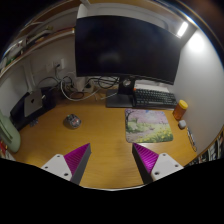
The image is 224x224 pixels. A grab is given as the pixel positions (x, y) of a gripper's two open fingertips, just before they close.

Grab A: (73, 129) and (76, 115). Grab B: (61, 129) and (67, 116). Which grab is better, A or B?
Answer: A

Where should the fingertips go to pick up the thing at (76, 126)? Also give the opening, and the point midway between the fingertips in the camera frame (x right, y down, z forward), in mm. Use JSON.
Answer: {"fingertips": [[66, 124], [82, 119]], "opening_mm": 85, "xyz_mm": [-188, 51, 404]}

